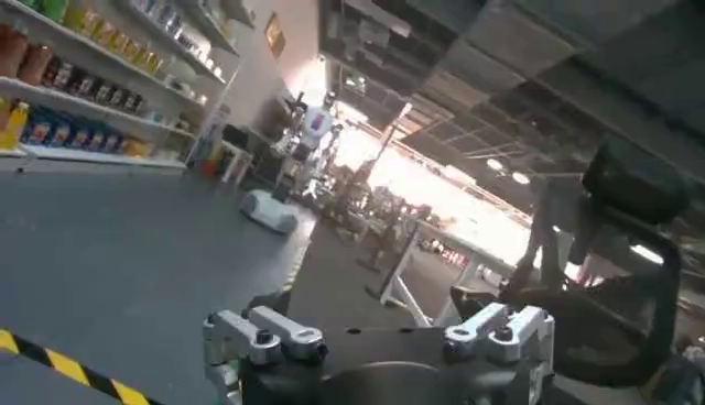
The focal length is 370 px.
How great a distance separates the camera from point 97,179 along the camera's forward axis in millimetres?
2586

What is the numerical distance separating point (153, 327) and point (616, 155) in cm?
150.5

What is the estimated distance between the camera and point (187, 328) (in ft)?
4.420

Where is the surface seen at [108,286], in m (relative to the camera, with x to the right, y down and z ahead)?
(-0.930, 0.288, 1.353)

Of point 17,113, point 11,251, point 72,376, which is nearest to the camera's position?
point 72,376

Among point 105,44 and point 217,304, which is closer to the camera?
point 217,304

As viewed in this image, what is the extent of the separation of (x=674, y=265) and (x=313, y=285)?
2.145 meters

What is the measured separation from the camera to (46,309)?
1.082 m

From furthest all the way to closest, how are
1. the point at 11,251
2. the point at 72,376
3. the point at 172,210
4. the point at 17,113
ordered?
the point at 172,210, the point at 17,113, the point at 11,251, the point at 72,376

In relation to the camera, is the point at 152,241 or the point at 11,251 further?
the point at 152,241

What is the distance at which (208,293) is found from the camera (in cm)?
171.0

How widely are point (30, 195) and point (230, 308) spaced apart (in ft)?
3.873

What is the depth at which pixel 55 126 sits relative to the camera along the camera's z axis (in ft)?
7.462

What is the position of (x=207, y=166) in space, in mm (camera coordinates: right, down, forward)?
(-2075, -599, 5059)

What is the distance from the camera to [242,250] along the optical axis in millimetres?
2670

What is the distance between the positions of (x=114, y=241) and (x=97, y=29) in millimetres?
1398

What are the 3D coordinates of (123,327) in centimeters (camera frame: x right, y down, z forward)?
(-75.6, 38.1, 117.2)

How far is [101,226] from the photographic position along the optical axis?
1.858 meters

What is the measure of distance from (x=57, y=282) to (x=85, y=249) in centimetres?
34.5

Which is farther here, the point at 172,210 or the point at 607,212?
the point at 172,210

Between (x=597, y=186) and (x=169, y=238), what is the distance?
2.136 meters

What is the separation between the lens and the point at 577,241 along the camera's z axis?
95.8cm

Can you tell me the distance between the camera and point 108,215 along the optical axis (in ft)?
6.667
